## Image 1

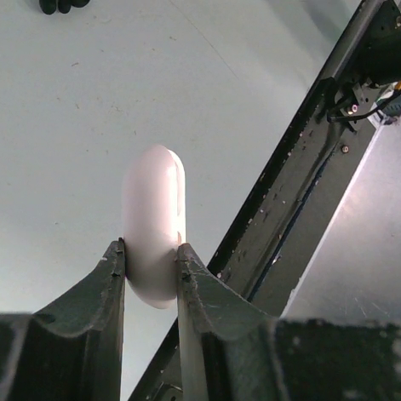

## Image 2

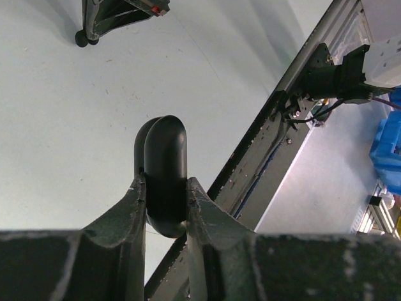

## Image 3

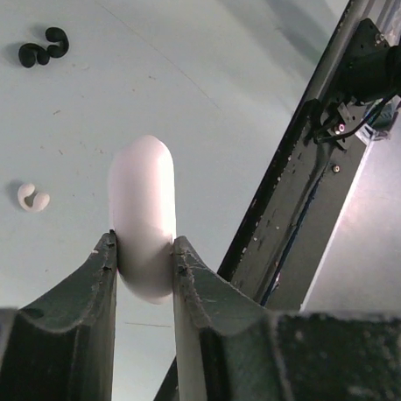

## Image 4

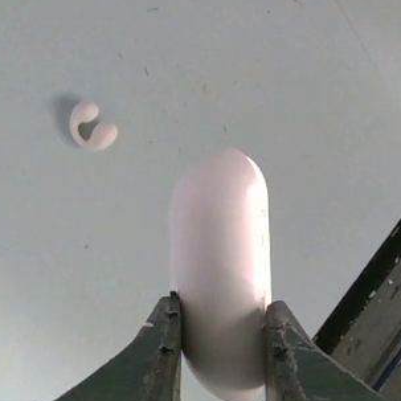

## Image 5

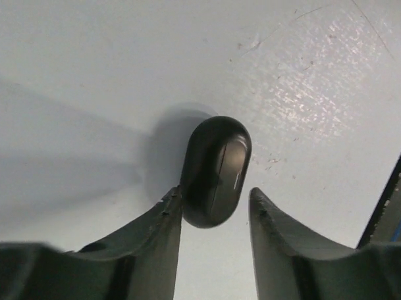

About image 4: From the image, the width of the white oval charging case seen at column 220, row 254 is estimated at 25 millimeters.
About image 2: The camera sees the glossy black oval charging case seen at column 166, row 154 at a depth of 136 millimeters.
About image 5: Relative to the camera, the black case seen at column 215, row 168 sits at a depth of 149 millimeters.
